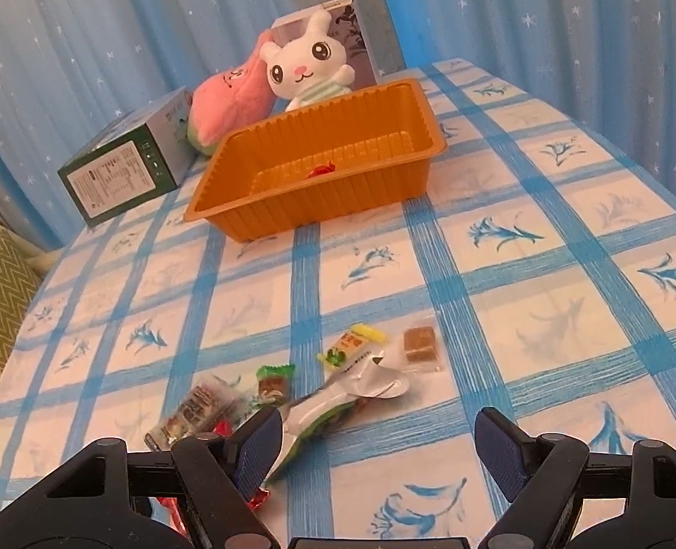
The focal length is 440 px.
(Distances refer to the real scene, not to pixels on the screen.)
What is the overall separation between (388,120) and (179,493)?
1.789 feet

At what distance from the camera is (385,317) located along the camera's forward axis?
339mm

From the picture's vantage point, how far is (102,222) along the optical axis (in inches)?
28.41

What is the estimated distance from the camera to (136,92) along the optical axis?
0.959 metres

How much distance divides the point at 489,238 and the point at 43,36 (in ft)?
4.035

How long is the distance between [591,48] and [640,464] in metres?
0.896

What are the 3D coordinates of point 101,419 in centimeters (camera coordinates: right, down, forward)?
(-22.0, 12.7, 35.5)

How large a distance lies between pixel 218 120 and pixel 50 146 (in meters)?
0.860

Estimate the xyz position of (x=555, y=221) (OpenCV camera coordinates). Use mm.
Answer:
(187, -49, 356)

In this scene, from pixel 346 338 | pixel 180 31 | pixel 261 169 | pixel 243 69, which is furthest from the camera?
pixel 180 31

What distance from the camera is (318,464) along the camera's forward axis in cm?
26.1

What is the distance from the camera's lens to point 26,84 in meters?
0.994

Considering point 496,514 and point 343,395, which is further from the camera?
point 343,395

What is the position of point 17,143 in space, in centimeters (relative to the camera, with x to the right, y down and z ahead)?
(-104.1, -44.0, 113.3)

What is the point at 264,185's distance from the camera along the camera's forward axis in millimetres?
578

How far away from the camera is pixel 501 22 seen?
741mm

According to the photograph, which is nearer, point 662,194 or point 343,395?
point 343,395

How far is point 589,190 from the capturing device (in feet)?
1.222

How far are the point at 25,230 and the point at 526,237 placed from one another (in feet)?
5.360

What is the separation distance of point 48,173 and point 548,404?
1.499m

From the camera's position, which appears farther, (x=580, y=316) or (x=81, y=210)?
(x=81, y=210)

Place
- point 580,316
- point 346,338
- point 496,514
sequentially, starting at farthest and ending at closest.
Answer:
point 346,338, point 580,316, point 496,514

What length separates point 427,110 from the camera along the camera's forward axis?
452 millimetres
